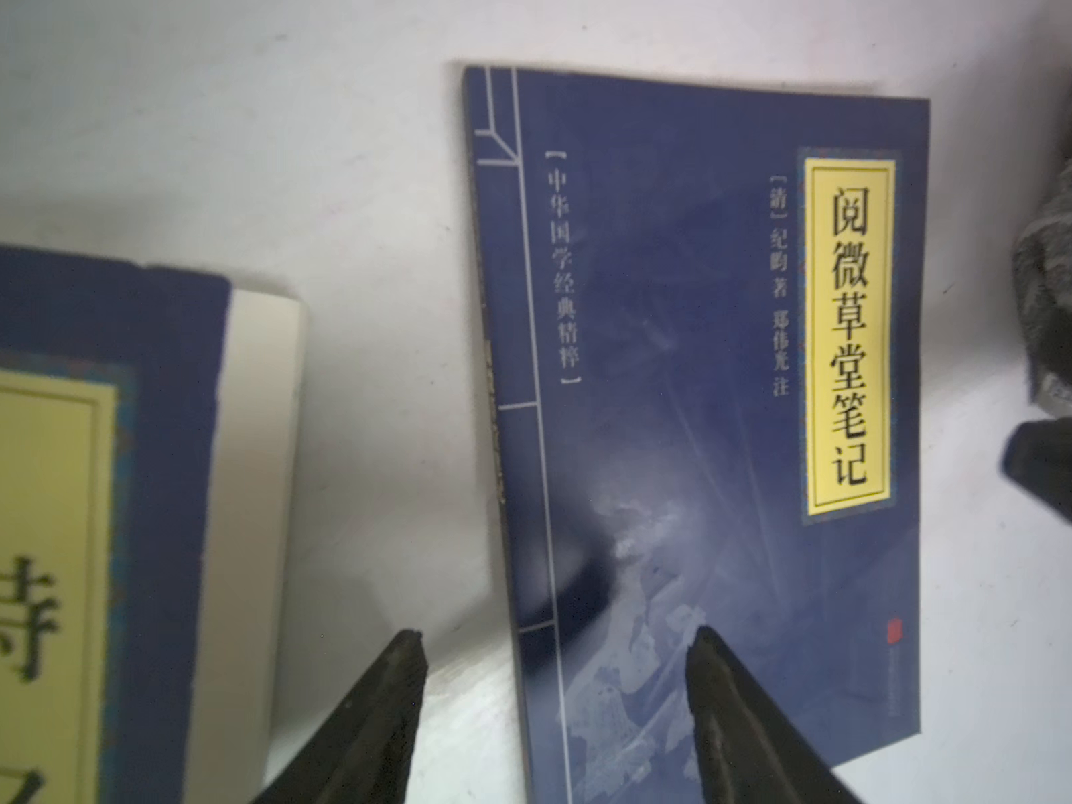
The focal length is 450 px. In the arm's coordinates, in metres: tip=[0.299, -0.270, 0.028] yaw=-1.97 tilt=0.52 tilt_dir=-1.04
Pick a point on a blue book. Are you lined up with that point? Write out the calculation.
Blue book: pixel (703, 227)
Spot straight below the gripper: (533, 599)
Gap right in the picture ≈ 0.046 m
Gap up in the picture ≈ 0.091 m
Picture right, in the arm's axes = (cos(yaw), sin(yaw)) = (cos(-1.97), sin(-1.97)) = (-0.389, -0.921)
Picture up, in the arm's axes = (-sin(yaw), cos(yaw)) = (0.921, -0.389)
Move = gap right × picture right + gap up × picture up = 0.046 × (-0.389, -0.921) + 0.091 × (0.921, -0.389) = (0.066, -0.078) m
Target = tip + move = (0.299, -0.270) + (0.066, -0.078) = (0.365, -0.348) m
Length of the move = √(0.066² + (-0.078)²) = 0.102 m
Lined up (within 0.02 m)? 0.102 ≥ 0.02, so no
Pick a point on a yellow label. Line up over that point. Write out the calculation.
Yellow label: pixel (845, 185)
Spot straight below the gripper: (533, 599)
Gap right in the picture ≈ 0.094 m
Gap up in the picture ≈ 0.106 m
Picture right, in the arm's axes = (cos(yaw), sin(yaw)) = (cos(-1.97), sin(-1.97)) = (-0.389, -0.921)
Picture up, in the arm's axes = (-sin(yaw), cos(yaw)) = (0.921, -0.389)
Move = gap right × picture right + gap up × picture up = 0.094 × (-0.389, -0.921) + 0.106 × (0.921, -0.389) = (0.061, -0.128) m
Target = tip + move = (0.299, -0.270) + (0.061, -0.128) = (0.360, -0.398) m
Length of the move = √(0.061² + (-0.128)²) = 0.142 m
Already lined up (within 0.02 m)? 0.142 ≥ 0.02, so no
